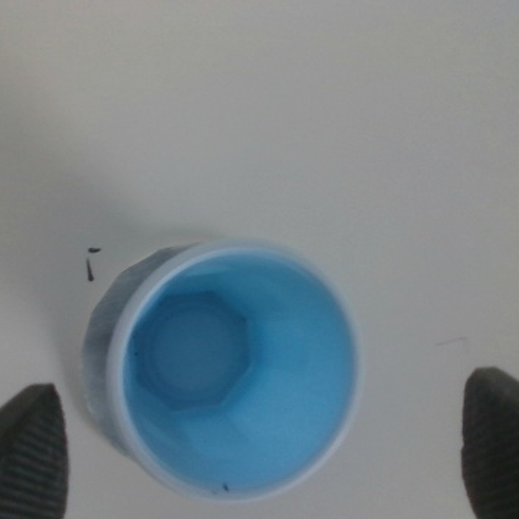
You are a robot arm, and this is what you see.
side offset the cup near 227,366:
left by 1 centimeter
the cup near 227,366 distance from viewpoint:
24 centimeters
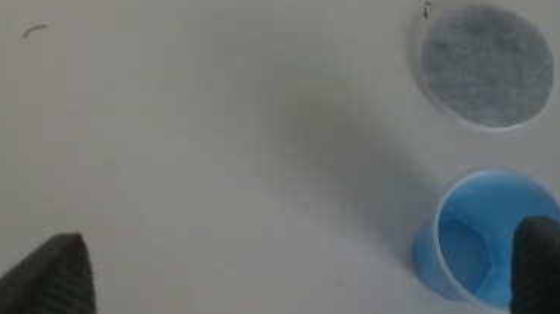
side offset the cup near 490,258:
right by 12 centimeters
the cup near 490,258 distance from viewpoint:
40 centimeters
